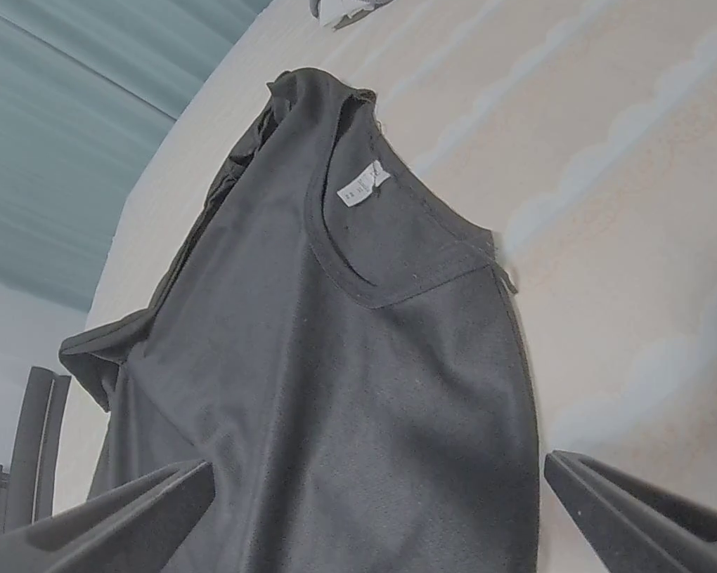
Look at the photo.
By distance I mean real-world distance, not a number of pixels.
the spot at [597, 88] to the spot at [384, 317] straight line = 0.142 m
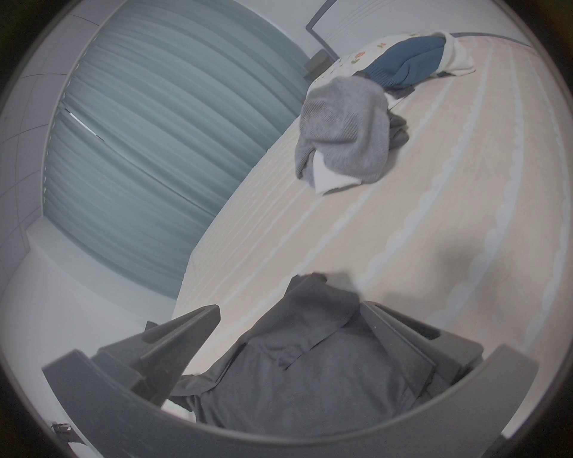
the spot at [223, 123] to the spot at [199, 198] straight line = 0.695 m
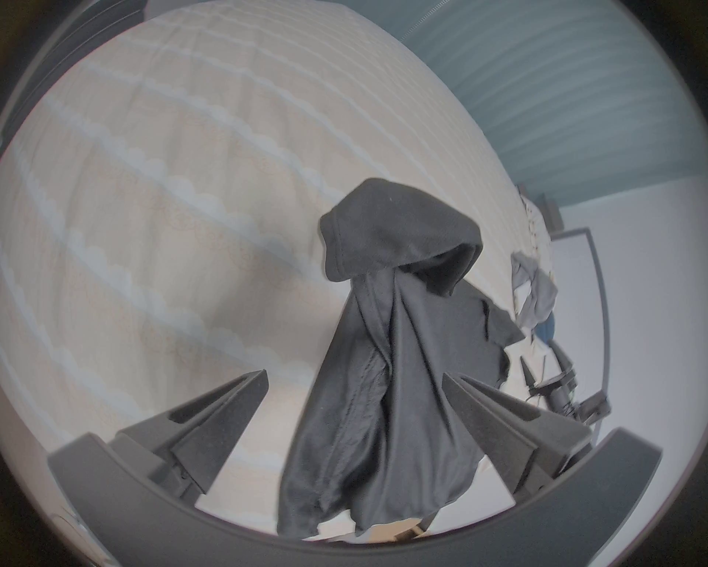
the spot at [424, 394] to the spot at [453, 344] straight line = 0.080 m
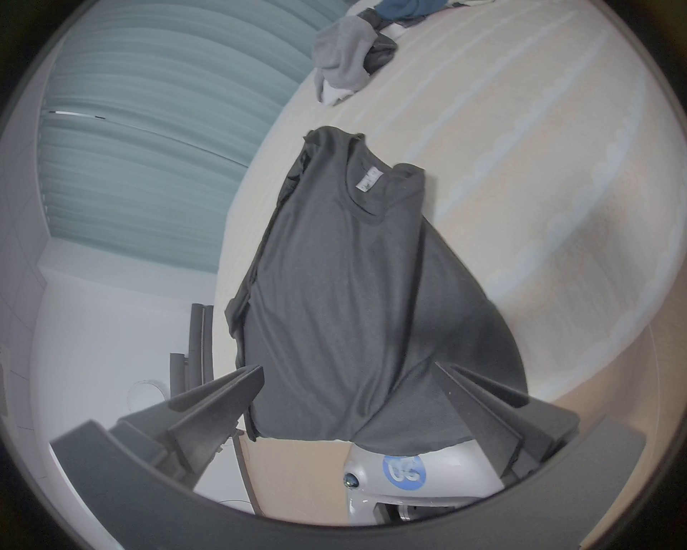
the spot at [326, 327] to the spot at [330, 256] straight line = 0.085 m
